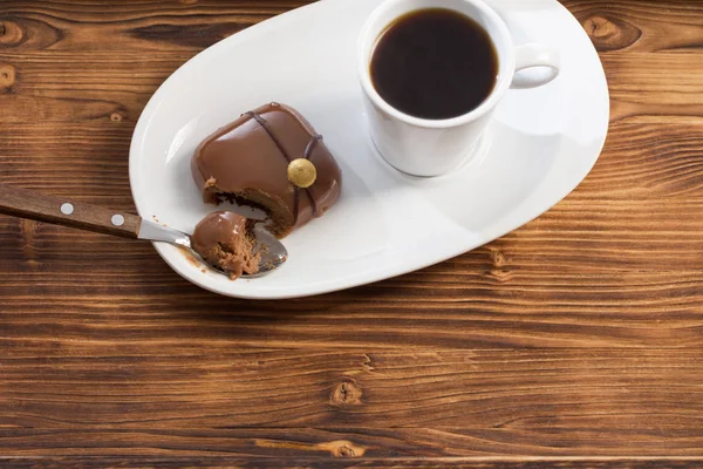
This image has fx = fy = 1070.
the cake filling near (x=227, y=243) width (real)	3.6 cm
width of the cup handle near (x=532, y=61) in scene	2.2 cm
the black coffee aperture needed	5.9 cm
the piece of chocolate cake near (x=270, y=167) ↔ the black coffee near (x=435, y=65) distance	9.1 cm
estimated width of the piece of chocolate cake near (x=270, y=167)	7.0 cm
